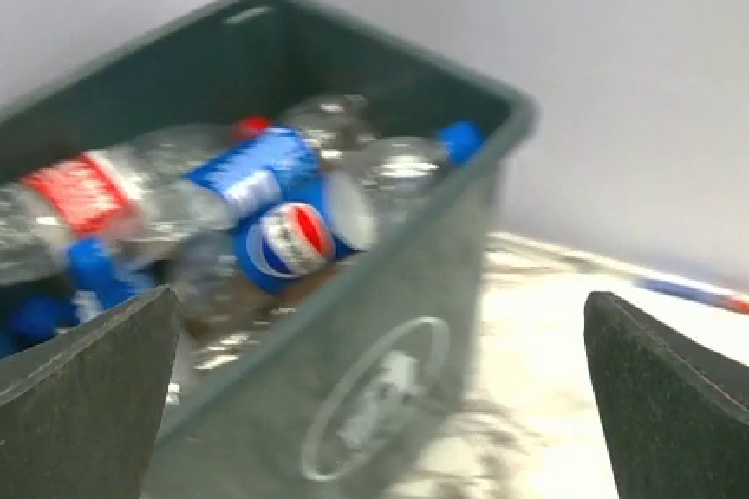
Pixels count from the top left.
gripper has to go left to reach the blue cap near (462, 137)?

nope

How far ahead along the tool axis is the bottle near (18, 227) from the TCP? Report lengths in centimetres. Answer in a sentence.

Along where the gripper points, the separation between its tips and the bottle near (18, 227) is 17.5 centimetres.

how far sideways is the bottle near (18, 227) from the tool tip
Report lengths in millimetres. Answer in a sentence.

The left-right offset of the bottle near (18, 227) with respect to the end effector is 229 millimetres left.

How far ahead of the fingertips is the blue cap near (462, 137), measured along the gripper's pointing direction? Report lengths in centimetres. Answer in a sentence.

The along-axis distance from the fingertips to the blue cap near (462, 137) works out to 23.0 centimetres.

